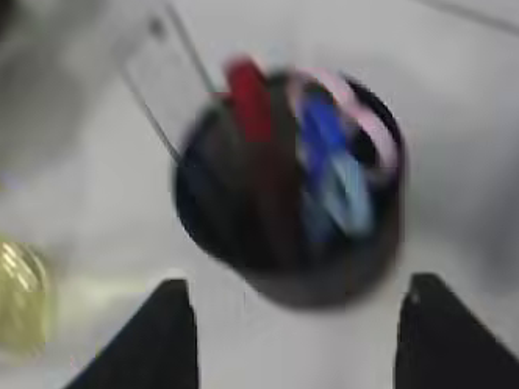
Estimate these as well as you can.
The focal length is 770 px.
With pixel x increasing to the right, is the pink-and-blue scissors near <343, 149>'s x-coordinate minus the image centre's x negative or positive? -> Positive
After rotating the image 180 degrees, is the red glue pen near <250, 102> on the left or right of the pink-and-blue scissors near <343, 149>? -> Right
